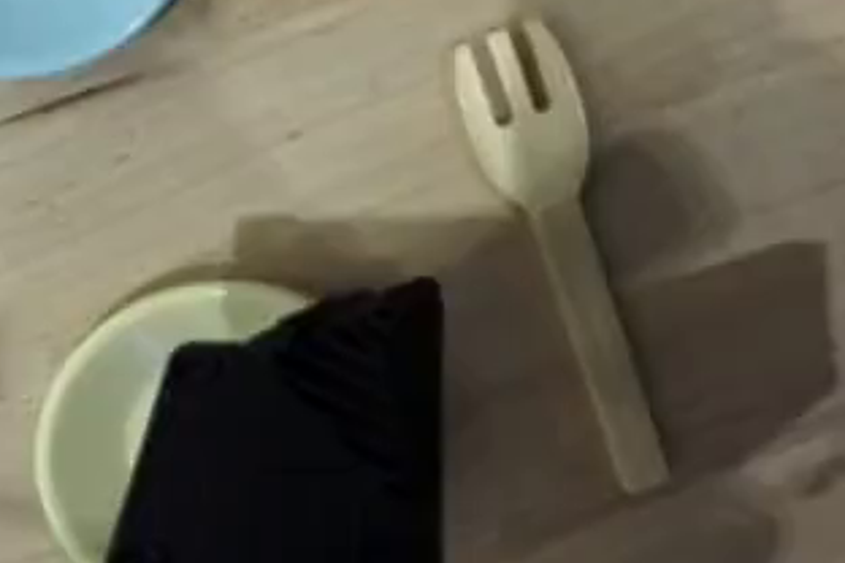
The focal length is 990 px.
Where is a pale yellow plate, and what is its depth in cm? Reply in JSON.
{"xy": [96, 410], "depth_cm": 20.7}
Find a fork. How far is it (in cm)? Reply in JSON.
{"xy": [524, 115], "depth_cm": 21.1}
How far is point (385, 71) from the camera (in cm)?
20.8
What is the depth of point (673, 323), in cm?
22.9
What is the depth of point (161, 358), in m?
0.206
